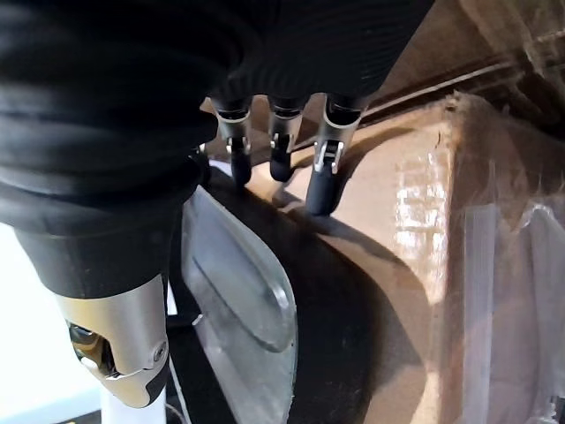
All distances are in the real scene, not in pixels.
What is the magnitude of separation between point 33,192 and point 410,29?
82 millimetres

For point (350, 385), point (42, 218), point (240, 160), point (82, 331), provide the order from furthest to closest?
point (240, 160) > point (350, 385) > point (82, 331) > point (42, 218)

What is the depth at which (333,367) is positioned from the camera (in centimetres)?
9.6

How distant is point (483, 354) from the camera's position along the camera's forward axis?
0.082m

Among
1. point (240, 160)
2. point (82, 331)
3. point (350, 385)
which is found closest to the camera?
point (82, 331)

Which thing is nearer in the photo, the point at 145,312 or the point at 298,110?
the point at 145,312

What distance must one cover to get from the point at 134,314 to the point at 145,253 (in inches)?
0.79

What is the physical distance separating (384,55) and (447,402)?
106 mm

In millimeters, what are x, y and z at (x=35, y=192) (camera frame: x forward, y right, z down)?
(47, -40, -6)

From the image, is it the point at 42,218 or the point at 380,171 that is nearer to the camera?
the point at 42,218

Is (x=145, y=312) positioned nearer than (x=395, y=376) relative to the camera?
Yes

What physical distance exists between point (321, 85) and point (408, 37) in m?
0.024

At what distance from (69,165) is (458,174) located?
122 mm

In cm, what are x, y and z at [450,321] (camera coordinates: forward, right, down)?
(8.4, 5.5, 2.9)

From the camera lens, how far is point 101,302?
0.219 ft

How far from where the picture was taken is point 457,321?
0.271 feet

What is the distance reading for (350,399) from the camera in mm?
106

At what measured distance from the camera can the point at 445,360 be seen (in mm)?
84

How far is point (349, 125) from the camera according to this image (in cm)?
11.6

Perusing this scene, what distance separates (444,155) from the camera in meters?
0.111

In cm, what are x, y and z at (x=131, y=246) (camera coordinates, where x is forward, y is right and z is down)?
(6.0, -3.0, 0.4)

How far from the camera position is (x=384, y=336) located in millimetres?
105

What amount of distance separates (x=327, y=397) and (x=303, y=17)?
0.368ft
